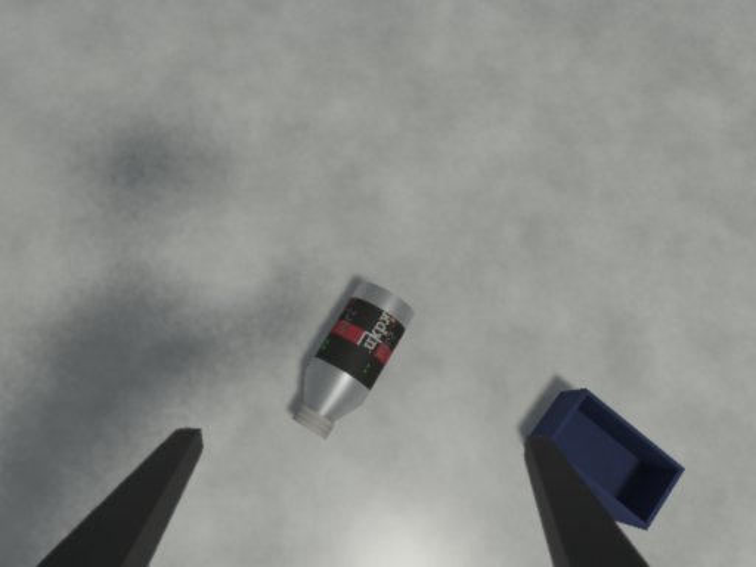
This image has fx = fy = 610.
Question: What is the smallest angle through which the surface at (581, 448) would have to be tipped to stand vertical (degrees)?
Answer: ~90°

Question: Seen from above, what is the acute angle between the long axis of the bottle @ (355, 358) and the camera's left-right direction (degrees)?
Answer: ~59°

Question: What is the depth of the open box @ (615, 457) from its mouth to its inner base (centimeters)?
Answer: ~4.5 centimeters

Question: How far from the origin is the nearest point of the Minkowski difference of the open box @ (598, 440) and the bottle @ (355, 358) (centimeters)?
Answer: ~13.0 centimeters

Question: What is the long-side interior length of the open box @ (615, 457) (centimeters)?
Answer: ~8.6 centimeters

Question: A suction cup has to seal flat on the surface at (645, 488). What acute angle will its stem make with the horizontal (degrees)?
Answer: ~0°

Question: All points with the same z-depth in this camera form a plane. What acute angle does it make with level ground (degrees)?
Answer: ~15°

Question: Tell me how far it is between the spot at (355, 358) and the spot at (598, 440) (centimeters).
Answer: ~21.7 centimeters

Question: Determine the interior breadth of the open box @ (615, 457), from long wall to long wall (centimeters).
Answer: ~4.8 centimeters

